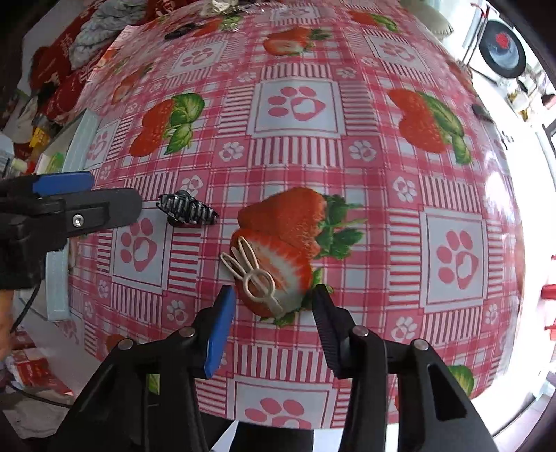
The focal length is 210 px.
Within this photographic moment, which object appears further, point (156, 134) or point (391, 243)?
point (156, 134)

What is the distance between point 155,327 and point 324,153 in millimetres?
182

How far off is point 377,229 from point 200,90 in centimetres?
21.0

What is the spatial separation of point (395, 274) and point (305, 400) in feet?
0.339

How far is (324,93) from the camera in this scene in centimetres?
14.9

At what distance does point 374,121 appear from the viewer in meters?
0.137

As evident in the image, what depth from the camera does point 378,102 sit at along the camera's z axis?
0.459 ft

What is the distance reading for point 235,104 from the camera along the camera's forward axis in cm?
16.1

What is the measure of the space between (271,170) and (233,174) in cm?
2.8

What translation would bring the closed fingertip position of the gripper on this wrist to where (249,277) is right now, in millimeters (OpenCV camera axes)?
(-15, -12, 2)

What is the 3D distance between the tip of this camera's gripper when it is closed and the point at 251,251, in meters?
0.031

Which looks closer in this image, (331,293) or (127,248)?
(331,293)

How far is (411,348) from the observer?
61 mm

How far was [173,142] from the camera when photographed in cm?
16.5

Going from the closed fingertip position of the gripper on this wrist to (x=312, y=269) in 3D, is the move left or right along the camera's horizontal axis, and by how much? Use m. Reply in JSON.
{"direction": "right", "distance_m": 0.023}

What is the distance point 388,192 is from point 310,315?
0.314ft

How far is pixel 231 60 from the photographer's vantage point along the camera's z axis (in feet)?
0.584

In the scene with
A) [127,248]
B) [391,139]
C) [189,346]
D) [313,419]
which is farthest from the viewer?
[127,248]

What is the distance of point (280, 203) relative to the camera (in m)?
0.138

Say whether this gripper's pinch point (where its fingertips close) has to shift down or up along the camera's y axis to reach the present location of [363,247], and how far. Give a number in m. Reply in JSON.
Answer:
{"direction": "up", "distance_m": 0.030}

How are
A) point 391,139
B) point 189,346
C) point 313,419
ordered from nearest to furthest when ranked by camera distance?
1. point 189,346
2. point 313,419
3. point 391,139

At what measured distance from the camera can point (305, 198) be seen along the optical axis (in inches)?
5.35

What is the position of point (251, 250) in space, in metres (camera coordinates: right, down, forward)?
(-0.013, 0.008, 0.134)

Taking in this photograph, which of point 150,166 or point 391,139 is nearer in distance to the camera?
point 391,139

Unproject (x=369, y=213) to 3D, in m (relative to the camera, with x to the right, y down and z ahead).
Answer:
(0.063, -0.015, 0.128)

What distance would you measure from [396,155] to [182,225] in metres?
0.168

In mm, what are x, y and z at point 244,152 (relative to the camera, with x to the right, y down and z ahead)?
(-21, -64, 150)
